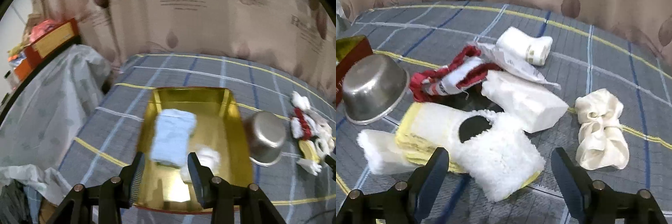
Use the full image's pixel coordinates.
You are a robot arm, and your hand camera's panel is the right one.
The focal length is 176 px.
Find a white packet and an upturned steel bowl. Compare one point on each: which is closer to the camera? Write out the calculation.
White packet: pixel (524, 101), depth ≈ 15.6 cm
Upturned steel bowl: pixel (372, 90), depth ≈ 18.3 cm
Depths: 15.6 < 18.3
Closer to the camera: white packet
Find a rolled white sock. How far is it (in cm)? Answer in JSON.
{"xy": [524, 47], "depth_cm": 25.5}
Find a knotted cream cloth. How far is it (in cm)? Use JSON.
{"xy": [600, 130], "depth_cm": 15.4}
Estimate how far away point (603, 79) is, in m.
0.249
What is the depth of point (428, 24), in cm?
34.8
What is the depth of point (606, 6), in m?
0.295
